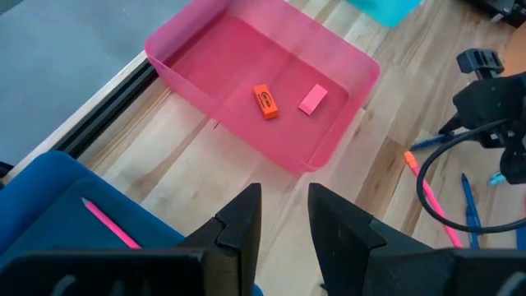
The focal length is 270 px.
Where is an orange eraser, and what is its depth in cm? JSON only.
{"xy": [265, 100], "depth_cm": 37.3}
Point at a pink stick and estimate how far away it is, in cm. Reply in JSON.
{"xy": [111, 226], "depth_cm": 29.3}
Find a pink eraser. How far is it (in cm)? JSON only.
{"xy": [312, 98], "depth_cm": 39.0}
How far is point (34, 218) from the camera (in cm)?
28.2
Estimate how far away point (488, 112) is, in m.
0.299
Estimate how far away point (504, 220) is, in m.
0.382
